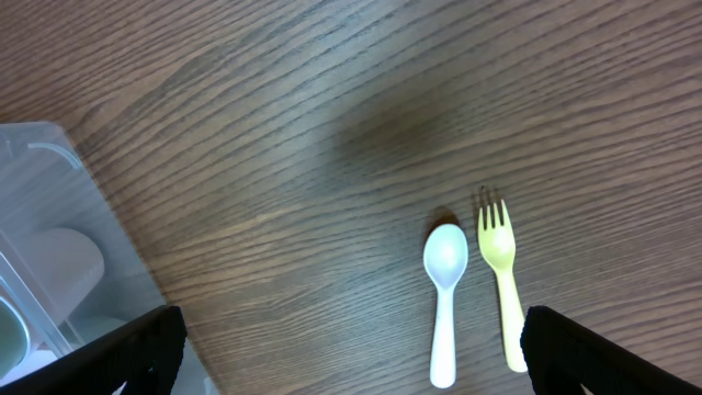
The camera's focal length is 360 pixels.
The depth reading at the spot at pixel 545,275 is 273 millimeters.
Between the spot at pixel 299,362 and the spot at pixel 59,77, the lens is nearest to the spot at pixel 59,77.
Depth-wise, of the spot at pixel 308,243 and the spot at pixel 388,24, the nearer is the spot at pixel 388,24.
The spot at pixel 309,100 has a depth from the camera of 241 millimeters.
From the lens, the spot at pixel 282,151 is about 255 millimeters away.
